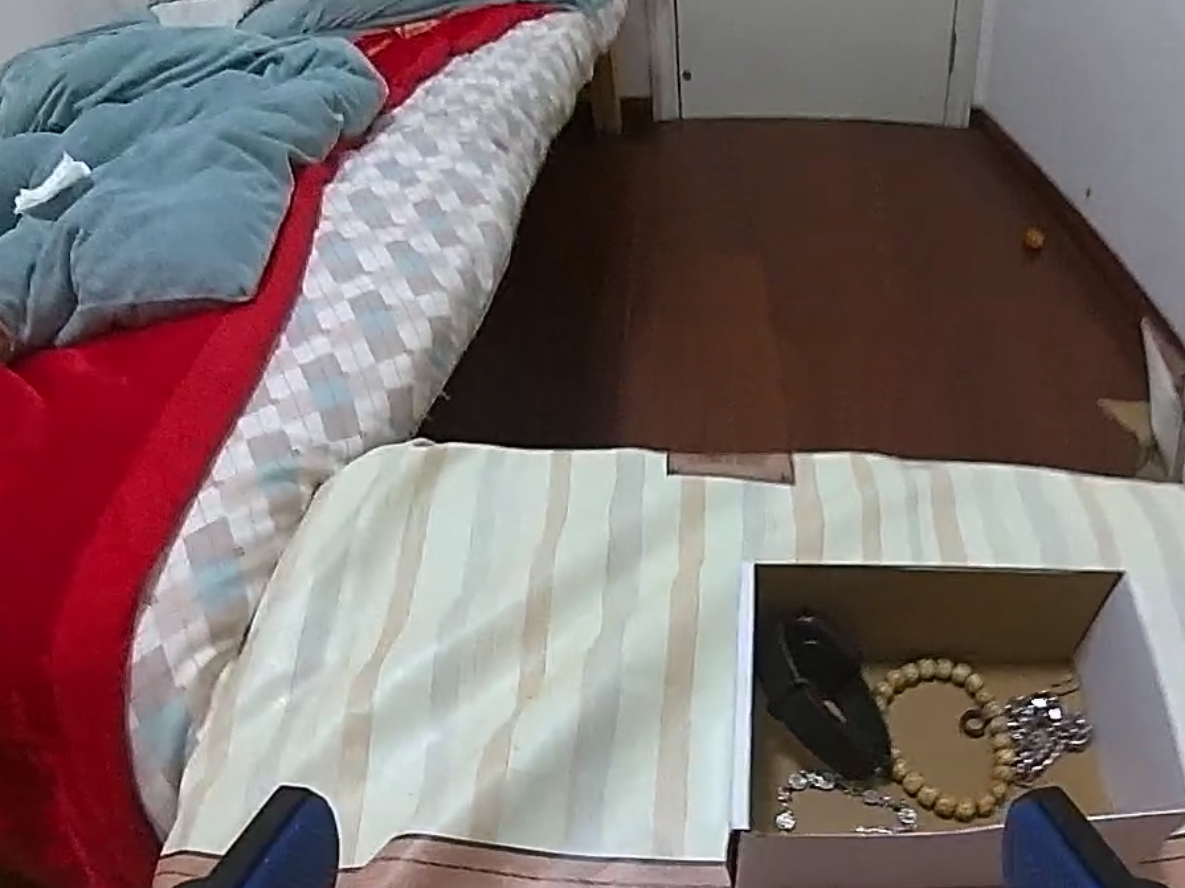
Farther one, the striped cloth at 486,646 or the black strap?
The striped cloth.
What is the distance between the camera and the cardboard box in meters?
0.355 m.
The black strap — real length in meters?
0.076 m.
